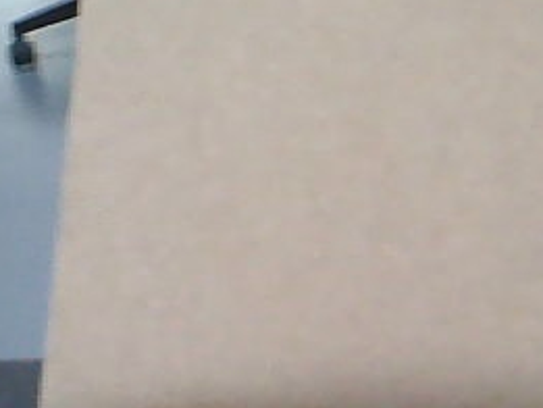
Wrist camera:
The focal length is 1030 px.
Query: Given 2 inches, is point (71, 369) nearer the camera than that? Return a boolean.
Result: false
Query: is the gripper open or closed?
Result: can't tell, no gripper is clearly visible
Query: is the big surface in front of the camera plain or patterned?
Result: it's plain, with no clear print or pattern on it.
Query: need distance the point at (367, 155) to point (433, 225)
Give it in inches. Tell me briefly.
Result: Roughly 0.3 inches.
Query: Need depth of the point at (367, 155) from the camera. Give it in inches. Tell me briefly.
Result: Roughly 3.2 inches from the viewpoint.
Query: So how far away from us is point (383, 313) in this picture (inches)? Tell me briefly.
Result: That's 3.1 inches.
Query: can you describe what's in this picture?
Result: a plain tan or beige surface fills most of the view, close to the camera and a bit blurry. along the left edge there's a strip of bluish-grey background, with a dark arm-like piece ending in a dark knob at the top and a darker grey patch at the bottom.
